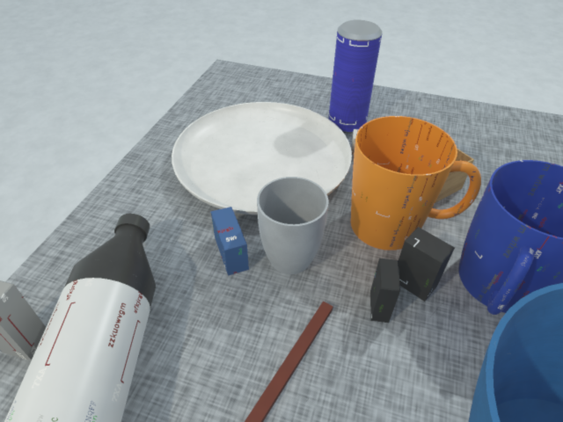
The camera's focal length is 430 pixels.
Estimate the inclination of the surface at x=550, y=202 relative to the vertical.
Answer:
Approximately 1°
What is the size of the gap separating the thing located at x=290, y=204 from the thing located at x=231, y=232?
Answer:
Approximately 14 millimeters
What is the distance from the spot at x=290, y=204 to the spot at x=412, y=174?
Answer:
Approximately 119 millimeters
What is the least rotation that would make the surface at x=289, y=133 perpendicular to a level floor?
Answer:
Approximately 90°
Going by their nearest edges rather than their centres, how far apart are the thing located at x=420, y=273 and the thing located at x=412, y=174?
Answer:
Approximately 16 millimeters
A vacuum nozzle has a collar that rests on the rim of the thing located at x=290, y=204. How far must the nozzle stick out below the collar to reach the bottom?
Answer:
Approximately 78 millimeters
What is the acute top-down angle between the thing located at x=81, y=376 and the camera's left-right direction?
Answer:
Approximately 89°
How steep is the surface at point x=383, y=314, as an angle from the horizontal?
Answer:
Approximately 90°
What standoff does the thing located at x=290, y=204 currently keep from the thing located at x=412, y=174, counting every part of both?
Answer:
Approximately 38 millimeters
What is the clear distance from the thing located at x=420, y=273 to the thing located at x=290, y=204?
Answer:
Approximately 70 millimeters
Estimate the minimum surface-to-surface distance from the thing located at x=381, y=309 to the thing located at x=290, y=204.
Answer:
Approximately 54 millimeters
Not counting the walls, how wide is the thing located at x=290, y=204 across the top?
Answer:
Approximately 59 millimeters
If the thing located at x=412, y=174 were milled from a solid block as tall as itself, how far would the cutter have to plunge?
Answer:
Approximately 101 millimeters
